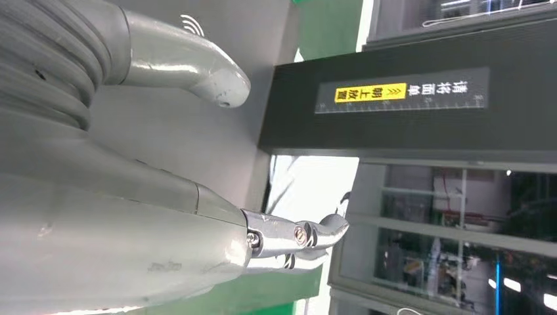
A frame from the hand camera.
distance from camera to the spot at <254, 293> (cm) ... 43.9
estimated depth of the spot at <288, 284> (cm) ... 52.4
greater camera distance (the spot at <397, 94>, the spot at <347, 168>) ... spot at <347, 168>
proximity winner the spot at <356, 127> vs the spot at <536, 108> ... spot at <536, 108>
